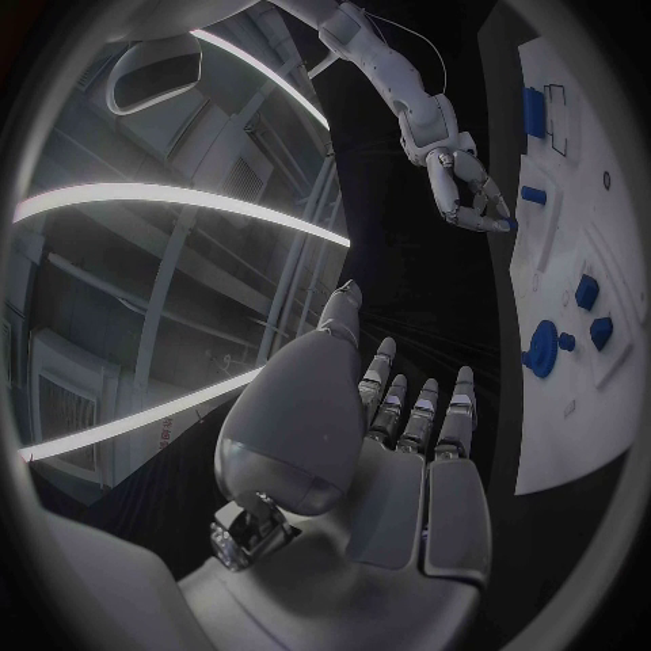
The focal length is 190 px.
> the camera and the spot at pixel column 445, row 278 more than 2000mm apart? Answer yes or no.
no
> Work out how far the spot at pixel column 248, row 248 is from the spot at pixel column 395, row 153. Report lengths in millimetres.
1970mm
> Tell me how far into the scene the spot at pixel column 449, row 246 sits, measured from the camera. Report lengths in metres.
1.010m
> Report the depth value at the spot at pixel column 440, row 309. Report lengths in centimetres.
113.0cm
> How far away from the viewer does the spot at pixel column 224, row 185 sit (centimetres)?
188.2cm
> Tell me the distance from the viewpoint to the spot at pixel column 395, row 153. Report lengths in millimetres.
972mm
